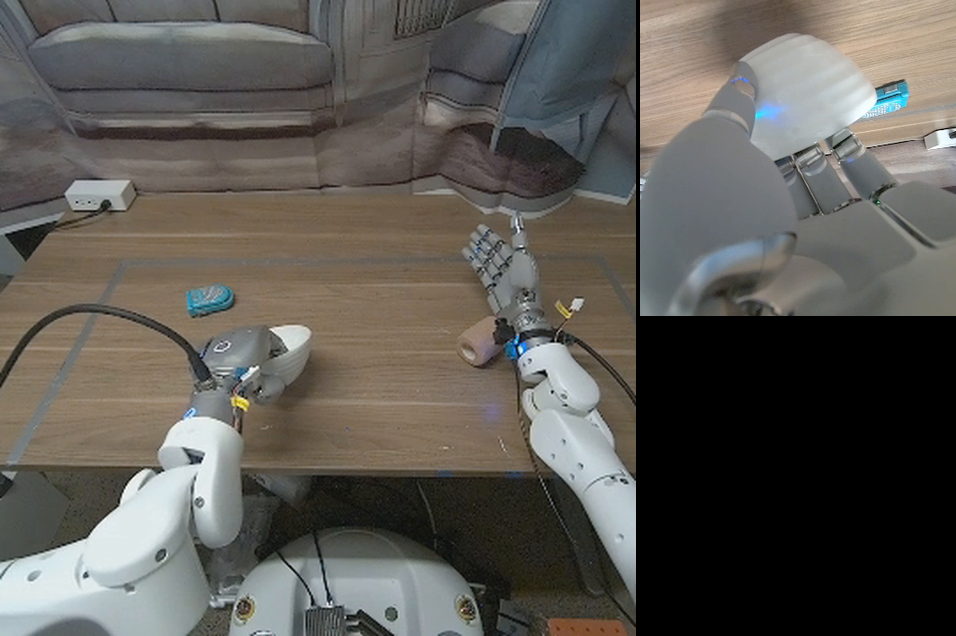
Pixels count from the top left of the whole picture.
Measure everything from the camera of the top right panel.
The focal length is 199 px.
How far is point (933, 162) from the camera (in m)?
0.678
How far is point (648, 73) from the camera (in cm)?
24.1
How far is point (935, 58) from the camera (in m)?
0.273
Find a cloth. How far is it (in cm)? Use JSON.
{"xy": [892, 93], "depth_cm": 31.8}
